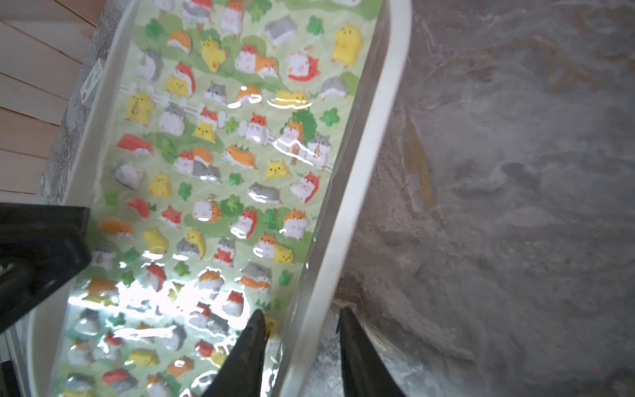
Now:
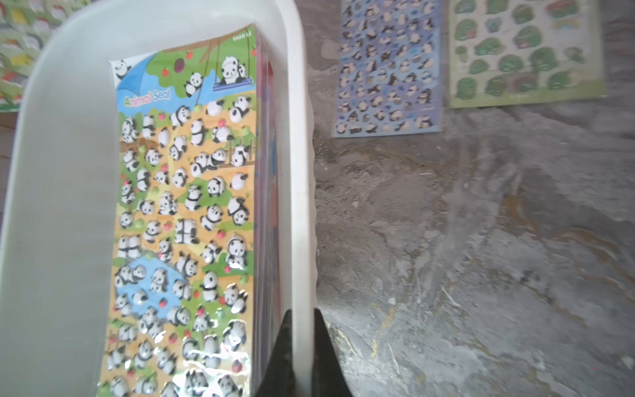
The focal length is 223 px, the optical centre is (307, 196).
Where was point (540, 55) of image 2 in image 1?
out of view
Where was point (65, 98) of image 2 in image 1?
out of view
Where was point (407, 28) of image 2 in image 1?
out of view
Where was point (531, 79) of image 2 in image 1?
out of view
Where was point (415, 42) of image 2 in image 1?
out of view
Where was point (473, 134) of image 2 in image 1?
out of view
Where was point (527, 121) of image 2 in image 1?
out of view
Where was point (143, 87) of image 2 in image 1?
out of view
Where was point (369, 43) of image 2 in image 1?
out of view
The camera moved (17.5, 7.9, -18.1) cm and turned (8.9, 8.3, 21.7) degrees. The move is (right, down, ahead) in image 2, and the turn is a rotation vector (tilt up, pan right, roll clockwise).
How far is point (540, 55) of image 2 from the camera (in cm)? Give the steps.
In image 1: out of view, so can't triangulate
Estimated depth: about 18.1 cm
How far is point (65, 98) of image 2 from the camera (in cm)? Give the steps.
In image 1: out of view, so can't triangulate
Estimated depth: about 12.3 cm
